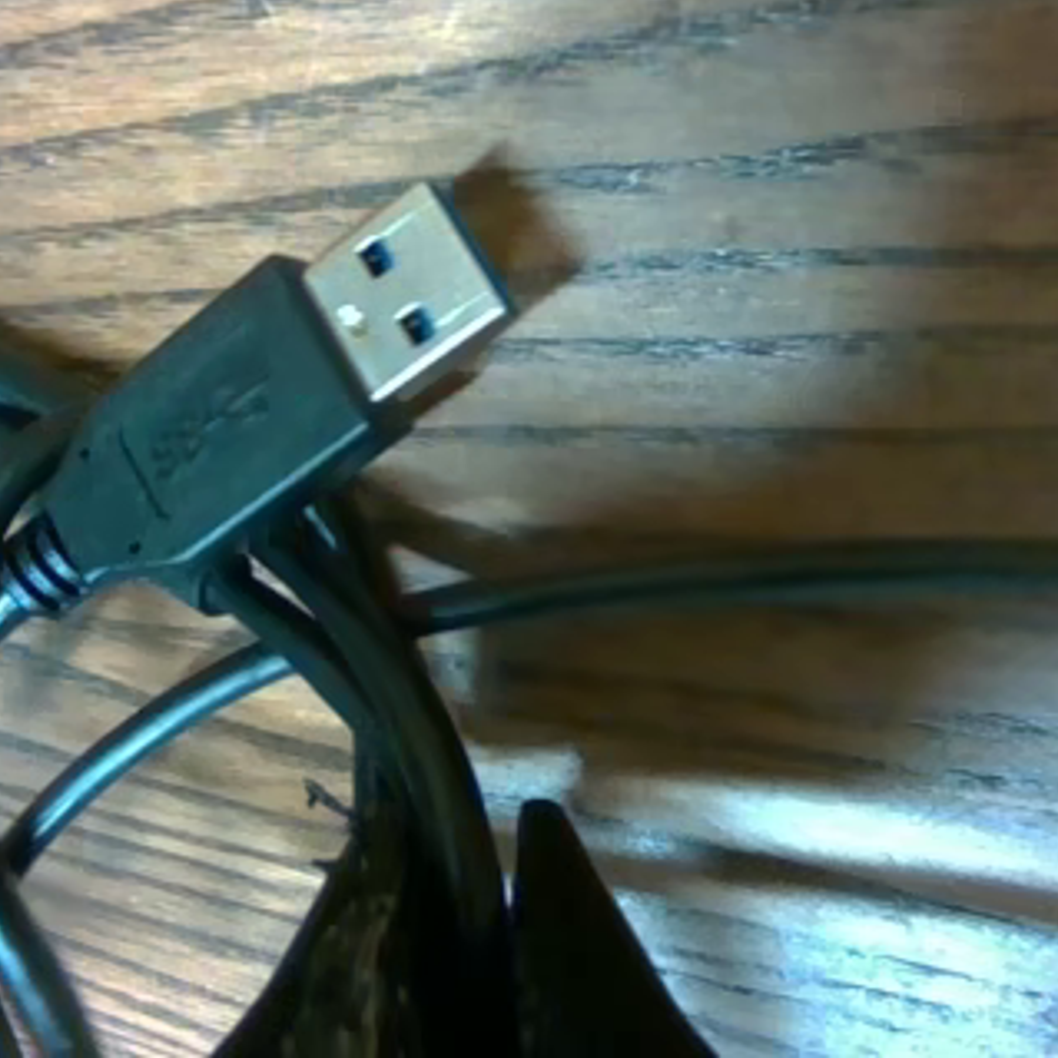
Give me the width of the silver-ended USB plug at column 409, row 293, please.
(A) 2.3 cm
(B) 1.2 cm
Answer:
B
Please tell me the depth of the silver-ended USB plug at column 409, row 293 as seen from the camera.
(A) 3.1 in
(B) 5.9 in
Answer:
A
